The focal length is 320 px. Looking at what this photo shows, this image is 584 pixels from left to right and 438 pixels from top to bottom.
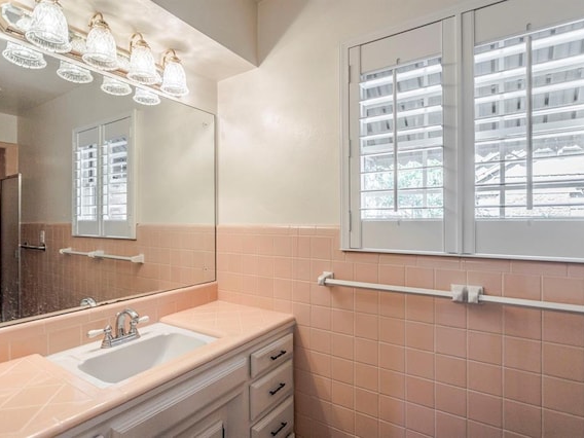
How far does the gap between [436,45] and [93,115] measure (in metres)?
1.47

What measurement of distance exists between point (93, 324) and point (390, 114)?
4.95ft

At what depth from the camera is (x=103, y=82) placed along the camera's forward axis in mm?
1401

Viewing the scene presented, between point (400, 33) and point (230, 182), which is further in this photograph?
point (230, 182)

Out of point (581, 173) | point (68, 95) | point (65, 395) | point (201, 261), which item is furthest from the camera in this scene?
point (201, 261)

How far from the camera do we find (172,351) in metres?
1.42

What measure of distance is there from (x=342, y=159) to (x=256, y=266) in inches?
29.3

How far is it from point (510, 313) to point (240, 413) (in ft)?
3.56

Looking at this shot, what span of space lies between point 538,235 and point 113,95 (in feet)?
5.95

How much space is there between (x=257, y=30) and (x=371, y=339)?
1.72 meters

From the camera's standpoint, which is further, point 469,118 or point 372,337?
point 372,337

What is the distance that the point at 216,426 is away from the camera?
1.18 m

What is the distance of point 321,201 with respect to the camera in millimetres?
1540

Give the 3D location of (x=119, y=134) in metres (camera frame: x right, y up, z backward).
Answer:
(-0.82, 0.41, -1.51)

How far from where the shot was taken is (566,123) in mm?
1033

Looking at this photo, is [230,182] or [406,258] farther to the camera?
[230,182]

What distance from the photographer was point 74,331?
1235 mm

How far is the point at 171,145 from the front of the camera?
5.71 feet

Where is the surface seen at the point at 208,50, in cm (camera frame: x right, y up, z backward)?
(-42, 85, -160)

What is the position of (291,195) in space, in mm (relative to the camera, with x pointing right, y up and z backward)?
(-2, 120, -1629)

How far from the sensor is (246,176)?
1800 millimetres

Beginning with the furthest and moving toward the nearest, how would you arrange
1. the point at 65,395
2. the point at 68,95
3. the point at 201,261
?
the point at 201,261 > the point at 68,95 > the point at 65,395

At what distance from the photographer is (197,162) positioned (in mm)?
1859
